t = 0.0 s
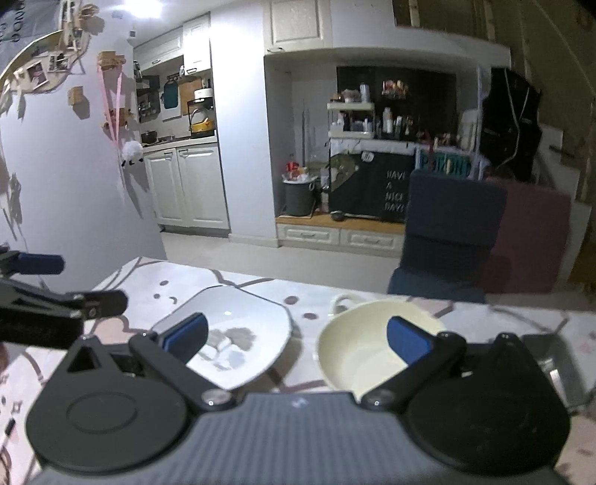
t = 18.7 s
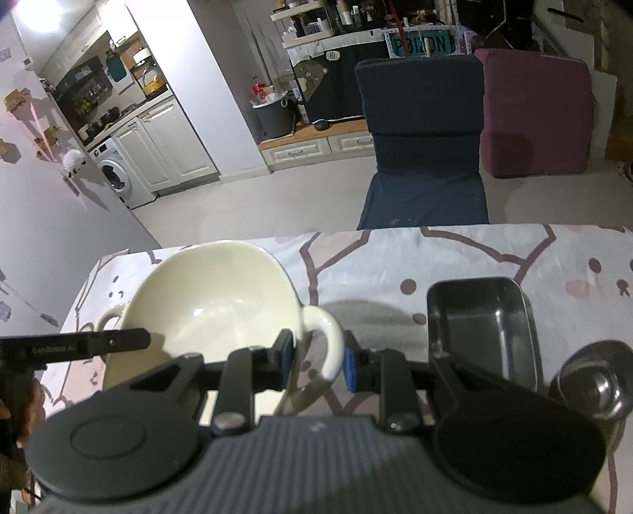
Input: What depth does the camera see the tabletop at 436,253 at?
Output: 360 mm.
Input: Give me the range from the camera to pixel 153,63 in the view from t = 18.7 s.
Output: 1539 mm.
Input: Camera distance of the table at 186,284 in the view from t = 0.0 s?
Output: 548 mm.
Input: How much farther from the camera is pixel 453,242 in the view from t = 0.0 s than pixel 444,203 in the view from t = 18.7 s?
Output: 192 mm.
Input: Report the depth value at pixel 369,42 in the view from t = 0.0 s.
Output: 1318 mm.
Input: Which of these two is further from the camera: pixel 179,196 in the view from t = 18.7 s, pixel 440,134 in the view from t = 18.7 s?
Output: Pixel 179,196 in the view from t = 18.7 s.
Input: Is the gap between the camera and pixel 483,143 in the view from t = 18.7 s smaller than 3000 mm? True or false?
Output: True.
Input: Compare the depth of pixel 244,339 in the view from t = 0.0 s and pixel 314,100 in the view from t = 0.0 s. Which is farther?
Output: Pixel 314,100 in the view from t = 0.0 s.
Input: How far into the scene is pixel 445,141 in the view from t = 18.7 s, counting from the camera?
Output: 776 mm.
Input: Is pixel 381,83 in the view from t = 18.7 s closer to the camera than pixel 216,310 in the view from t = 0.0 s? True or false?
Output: False.
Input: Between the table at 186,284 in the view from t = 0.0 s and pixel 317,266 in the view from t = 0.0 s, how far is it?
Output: 1424 mm.
